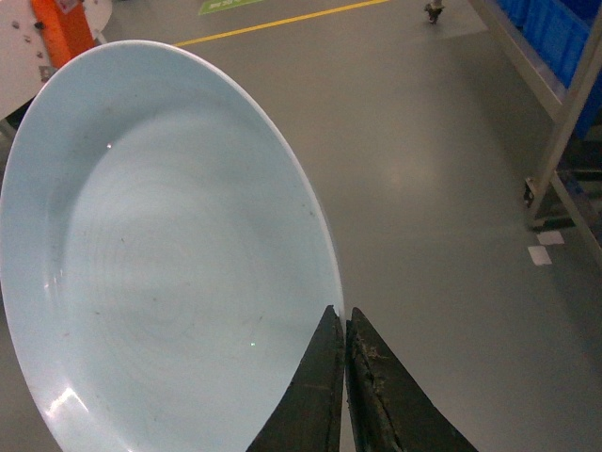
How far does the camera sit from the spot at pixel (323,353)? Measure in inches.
3.1
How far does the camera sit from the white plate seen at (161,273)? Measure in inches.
5.9
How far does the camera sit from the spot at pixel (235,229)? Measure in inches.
5.1
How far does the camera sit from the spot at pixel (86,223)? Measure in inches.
6.6
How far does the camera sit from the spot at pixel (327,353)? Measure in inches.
3.1
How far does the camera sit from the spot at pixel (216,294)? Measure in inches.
5.4
